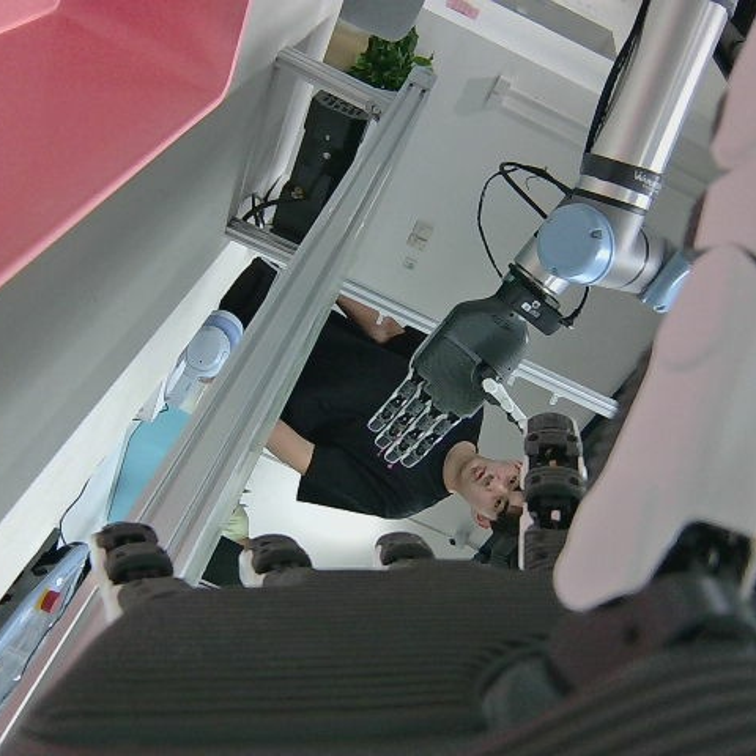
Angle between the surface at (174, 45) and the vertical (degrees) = 9°
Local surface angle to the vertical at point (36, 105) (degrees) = 4°
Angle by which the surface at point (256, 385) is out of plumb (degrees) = 5°
